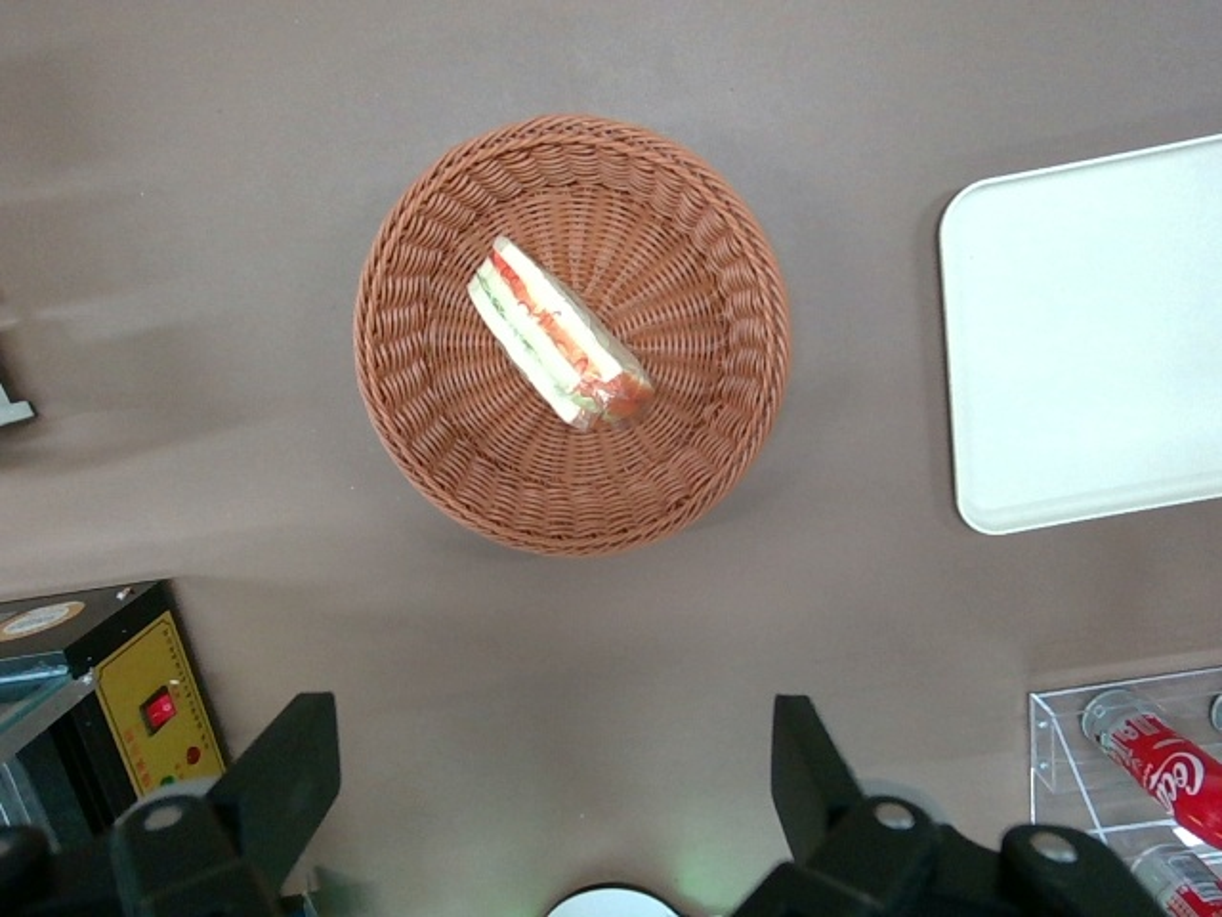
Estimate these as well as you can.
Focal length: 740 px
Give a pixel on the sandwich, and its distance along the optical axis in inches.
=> (558, 360), 17 inches
